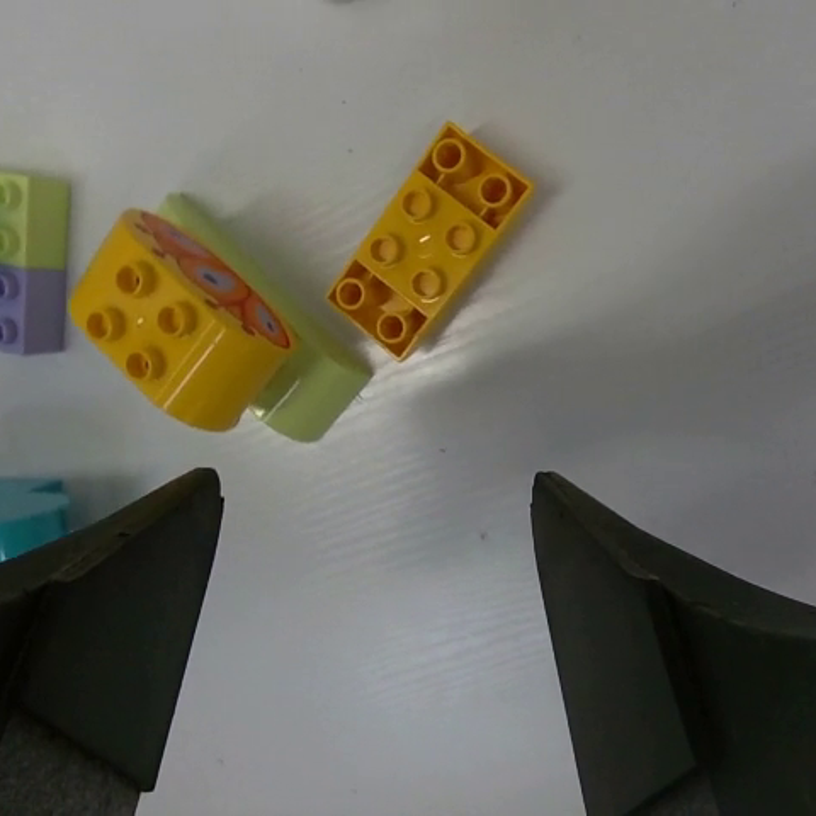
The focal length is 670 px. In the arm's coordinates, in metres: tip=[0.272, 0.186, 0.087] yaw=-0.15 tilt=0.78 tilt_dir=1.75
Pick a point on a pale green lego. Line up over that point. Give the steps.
Pale green lego: pixel (322, 378)
Where the gripper would land: (451, 431)
Gap right in the picture ≈ -0.037 m
Gap up in the picture ≈ 0.018 m
Picture right, in the arm's axes = (cos(yaw), sin(yaw)) = (cos(-0.15), sin(-0.15)) = (0.989, -0.149)
Picture up, in the arm's axes = (-sin(yaw), cos(yaw)) = (0.149, 0.989)
Move = gap right × picture right + gap up × picture up = -0.037 × (0.989, -0.149) + 0.018 × (0.149, 0.989) = (-0.034, 0.023) m
New position = tip + move = (0.272, 0.186) + (-0.034, 0.023) = (0.238, 0.209) m
Distance to move = √((-0.034)² + 0.023²) = 0.041 m
Lined up to begin with (within 0.02 m)? 0.041 ≥ 0.02, so no
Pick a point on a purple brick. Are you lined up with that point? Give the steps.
Purple brick: pixel (22, 318)
Where the gripper would land: (451, 431)
Gap right in the picture ≈ -0.152 m
Gap up in the picture ≈ 0.037 m
Picture right, in the arm's axes = (cos(yaw), sin(yaw)) = (cos(-0.15), sin(-0.15)) = (0.989, -0.149)
Picture up, in the arm's axes = (-sin(yaw), cos(yaw)) = (0.149, 0.989)
Move = gap right × picture right + gap up × picture up = -0.152 × (0.989, -0.149) + 0.037 × (0.149, 0.989) = (-0.145, 0.059) m
New position = tip + move = (0.272, 0.186) + (-0.145, 0.059) = (0.127, 0.245) m
Distance to move = √((-0.145)² + 0.059²) = 0.157 m
Lined up (within 0.02 m)? 0.157 ≥ 0.02, so no
